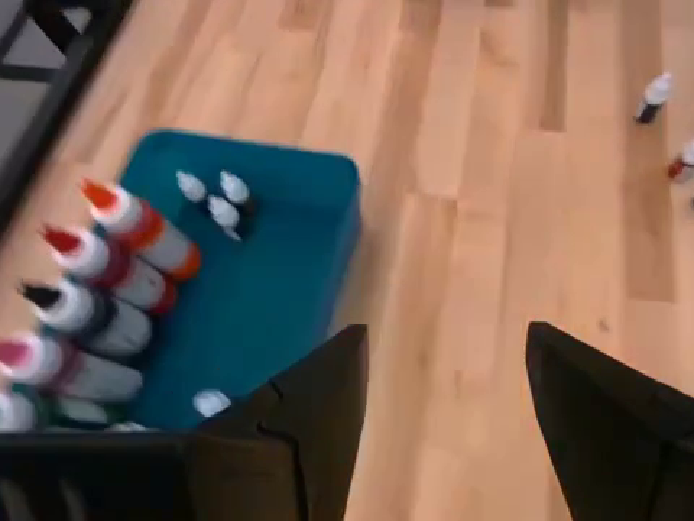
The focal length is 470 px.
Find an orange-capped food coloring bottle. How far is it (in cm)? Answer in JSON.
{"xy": [123, 212], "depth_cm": 31.2}
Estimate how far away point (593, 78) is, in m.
0.447
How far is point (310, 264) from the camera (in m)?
0.391
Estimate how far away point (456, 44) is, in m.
0.477
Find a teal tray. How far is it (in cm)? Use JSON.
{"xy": [249, 319], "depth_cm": 37.6}
